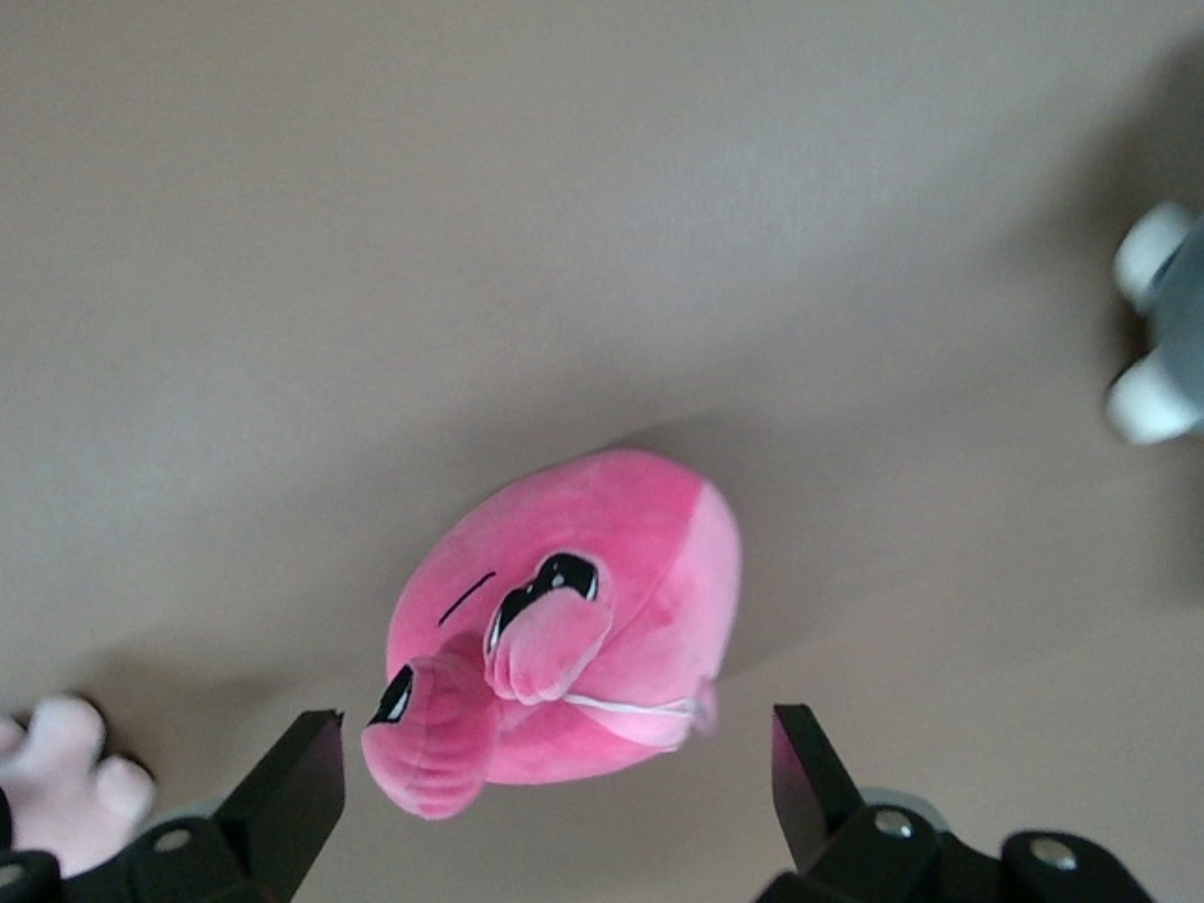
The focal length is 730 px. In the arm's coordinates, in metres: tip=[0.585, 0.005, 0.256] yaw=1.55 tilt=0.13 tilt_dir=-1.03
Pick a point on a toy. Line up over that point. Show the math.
Toy: at (561, 625)
Where the gripper would land: (602, 572)
Offset right in the picture ≈ -0.011 m
Offset up in the picture ≈ -0.009 m
Picture right, in the arm's axes = (cos(yaw), sin(yaw)) = (cos(1.55), sin(1.55)) = (0.021, 1.000)
Picture up, in the arm's axes = (-sin(yaw), cos(yaw)) = (-1.000, 0.021)
Move = offset right * picture right + offset up * picture up = -0.011 * (0.021, 1.000) + (-0.009) * (-1.000, 0.021) = (0.009, -0.011) m
New position = tip + move = (0.585, 0.005) + (0.009, -0.011) = (0.594, -0.006) m
Length of the move = sqrt(0.009^2 + (-0.011)^2) = 0.014 m
Lined up before the move (within 0.02 m)? 0.014 < 0.02, so yes
